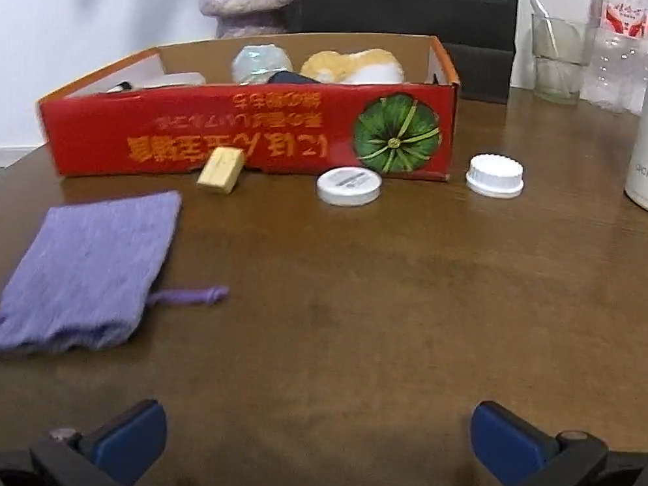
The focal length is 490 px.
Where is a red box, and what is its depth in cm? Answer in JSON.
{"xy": [248, 136], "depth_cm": 32.0}
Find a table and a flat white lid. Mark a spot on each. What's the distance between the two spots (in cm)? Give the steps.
Table: at (450, 290), depth ≈ 23.1 cm
Flat white lid: at (349, 185), depth ≈ 30.1 cm
Offset across the image ≈ 8.0 cm
Depth offset = 30.1 - 23.1 = 7.0 cm
Total distance = √(offset across the image² + depth offset²) = √(8.0² + 7.0²) = 10.6 cm
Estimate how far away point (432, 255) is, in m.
0.254
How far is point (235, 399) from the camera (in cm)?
18.2
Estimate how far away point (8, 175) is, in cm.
39.7
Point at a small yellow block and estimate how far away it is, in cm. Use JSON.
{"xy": [221, 169], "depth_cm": 31.4}
